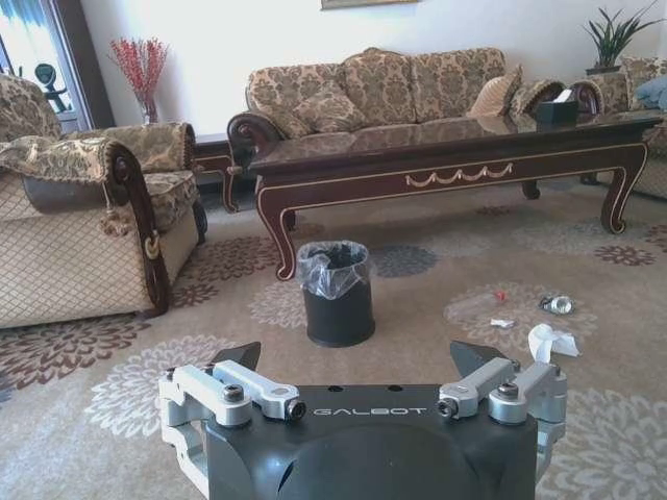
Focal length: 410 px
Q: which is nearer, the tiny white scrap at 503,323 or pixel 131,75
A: tiny white scrap at 503,323
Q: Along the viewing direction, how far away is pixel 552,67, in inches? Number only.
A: 141.7
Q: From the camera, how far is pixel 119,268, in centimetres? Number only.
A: 146.2
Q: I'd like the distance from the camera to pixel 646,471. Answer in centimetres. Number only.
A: 78.8
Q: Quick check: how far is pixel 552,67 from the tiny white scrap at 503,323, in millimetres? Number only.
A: 3289
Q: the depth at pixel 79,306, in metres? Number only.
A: 1.486
